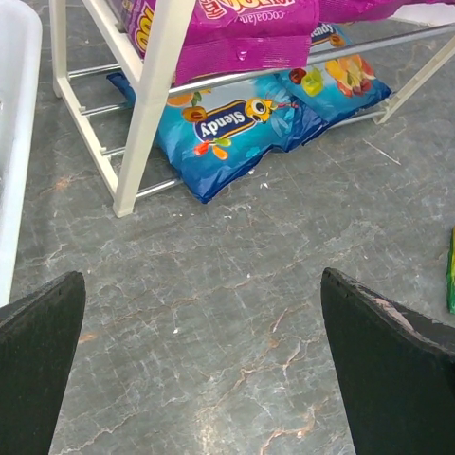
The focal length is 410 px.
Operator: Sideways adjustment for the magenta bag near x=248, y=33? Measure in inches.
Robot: Right by 1.3in.
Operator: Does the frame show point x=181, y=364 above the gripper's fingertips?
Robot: No.
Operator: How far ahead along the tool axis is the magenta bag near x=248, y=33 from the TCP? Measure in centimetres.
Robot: 21.1cm.
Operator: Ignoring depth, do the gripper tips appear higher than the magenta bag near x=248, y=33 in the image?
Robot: No.
